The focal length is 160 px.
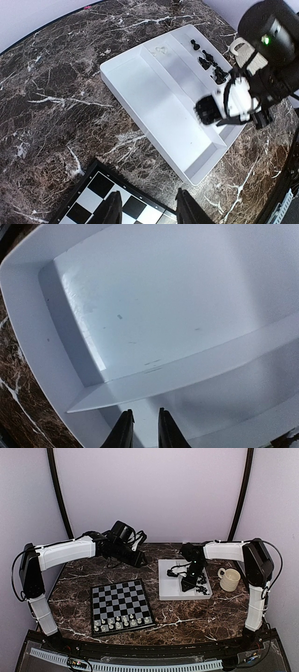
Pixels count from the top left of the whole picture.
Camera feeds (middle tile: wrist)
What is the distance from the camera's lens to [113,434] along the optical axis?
6.6 cm

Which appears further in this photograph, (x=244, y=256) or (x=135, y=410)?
(x=135, y=410)

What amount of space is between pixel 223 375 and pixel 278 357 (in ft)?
0.157

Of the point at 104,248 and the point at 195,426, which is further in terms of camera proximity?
the point at 195,426

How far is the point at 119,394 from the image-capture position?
0.288ft

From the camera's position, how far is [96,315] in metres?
0.100

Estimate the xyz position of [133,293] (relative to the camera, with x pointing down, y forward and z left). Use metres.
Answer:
(-0.026, 0.094, 0.007)

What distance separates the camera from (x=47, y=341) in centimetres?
9.4

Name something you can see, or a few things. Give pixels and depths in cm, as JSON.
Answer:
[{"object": "tray", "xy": [140, 317], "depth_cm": 9.7}]

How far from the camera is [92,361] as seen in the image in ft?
0.356

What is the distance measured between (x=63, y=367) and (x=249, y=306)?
132 mm

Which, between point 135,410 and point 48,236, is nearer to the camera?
point 48,236

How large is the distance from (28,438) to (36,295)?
0.217 metres

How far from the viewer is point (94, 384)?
0.113 m

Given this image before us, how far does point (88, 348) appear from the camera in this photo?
107 mm

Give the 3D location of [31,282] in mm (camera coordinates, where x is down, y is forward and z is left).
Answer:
(-38, 90, 81)

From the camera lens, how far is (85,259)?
92 millimetres

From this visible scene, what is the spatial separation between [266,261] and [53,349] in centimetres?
15.7
